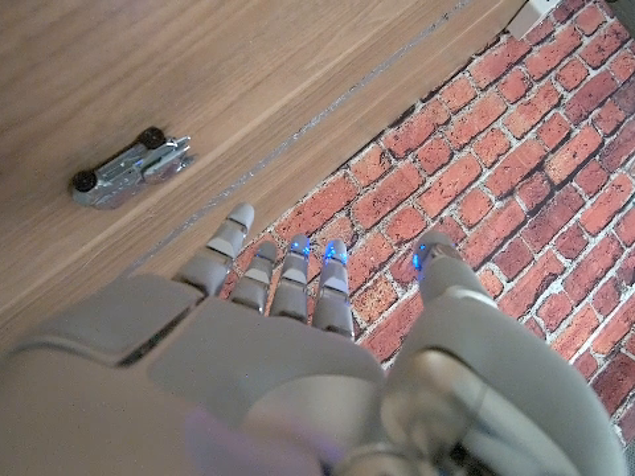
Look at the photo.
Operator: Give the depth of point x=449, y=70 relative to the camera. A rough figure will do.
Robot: 65 centimeters
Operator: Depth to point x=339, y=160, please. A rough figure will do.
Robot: 58 centimeters
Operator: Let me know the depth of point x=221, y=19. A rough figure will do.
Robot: 16 centimeters
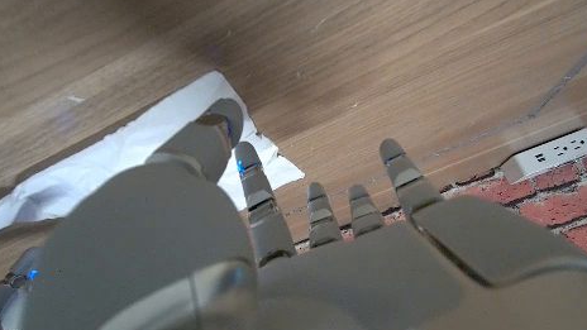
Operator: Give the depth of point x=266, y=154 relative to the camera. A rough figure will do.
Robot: 26 centimeters
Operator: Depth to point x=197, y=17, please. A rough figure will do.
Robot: 13 centimeters
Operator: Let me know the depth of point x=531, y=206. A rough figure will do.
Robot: 60 centimeters
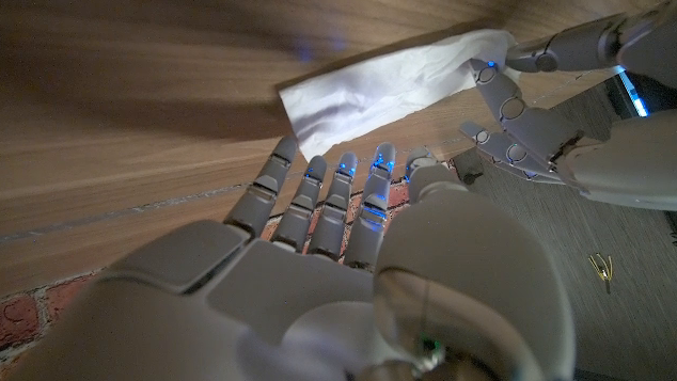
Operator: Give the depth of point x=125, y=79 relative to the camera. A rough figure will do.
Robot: 10 centimeters
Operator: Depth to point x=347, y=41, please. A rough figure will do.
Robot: 12 centimeters
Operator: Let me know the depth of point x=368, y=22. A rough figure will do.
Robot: 12 centimeters
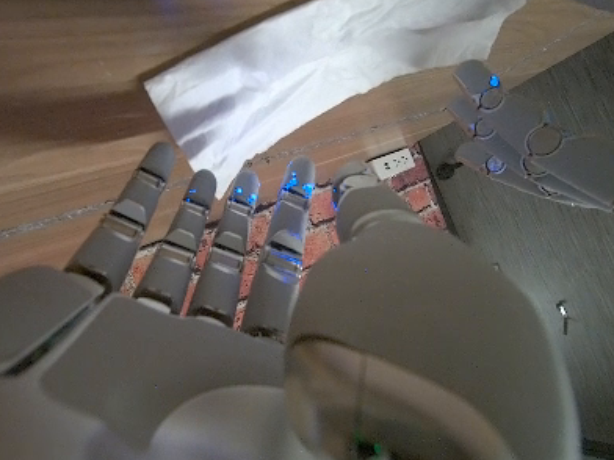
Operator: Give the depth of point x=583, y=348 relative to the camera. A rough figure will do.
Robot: 190 centimeters
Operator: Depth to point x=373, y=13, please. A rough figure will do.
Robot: 18 centimeters
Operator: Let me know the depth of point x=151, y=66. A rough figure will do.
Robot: 13 centimeters
